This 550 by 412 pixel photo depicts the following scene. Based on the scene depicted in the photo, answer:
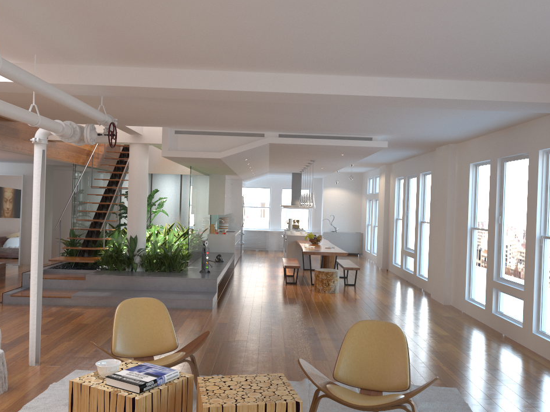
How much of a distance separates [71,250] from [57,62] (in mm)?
5990

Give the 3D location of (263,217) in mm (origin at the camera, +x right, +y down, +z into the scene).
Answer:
(-401, 393, 17882)

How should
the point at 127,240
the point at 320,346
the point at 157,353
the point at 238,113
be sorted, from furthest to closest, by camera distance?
the point at 127,240, the point at 238,113, the point at 320,346, the point at 157,353

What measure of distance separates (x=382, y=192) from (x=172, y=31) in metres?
10.6

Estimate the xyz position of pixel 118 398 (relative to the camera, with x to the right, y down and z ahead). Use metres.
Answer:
(-0.88, 1.08, 2.91)

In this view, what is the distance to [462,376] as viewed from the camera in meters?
4.97

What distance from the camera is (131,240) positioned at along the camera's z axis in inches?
346

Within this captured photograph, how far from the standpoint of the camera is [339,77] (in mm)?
4708

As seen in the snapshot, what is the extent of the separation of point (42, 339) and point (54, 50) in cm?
332

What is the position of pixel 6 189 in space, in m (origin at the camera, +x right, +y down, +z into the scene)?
(-6.18, -0.37, 12.02)

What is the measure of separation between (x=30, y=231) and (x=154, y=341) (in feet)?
29.5

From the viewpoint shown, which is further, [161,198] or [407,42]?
[161,198]

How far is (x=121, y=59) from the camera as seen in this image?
4.44 meters

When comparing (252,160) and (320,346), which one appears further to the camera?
(252,160)

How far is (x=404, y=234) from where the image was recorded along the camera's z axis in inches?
464

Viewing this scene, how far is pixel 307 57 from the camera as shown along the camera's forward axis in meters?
4.16

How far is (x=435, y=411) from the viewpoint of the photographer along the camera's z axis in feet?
13.4

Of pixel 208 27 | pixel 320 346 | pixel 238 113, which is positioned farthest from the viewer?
pixel 238 113

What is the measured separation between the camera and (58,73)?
15.3ft

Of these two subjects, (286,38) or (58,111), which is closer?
(286,38)

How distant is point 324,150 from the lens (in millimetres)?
8692

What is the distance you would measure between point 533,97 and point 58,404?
483cm

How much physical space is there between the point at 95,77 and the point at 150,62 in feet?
1.86
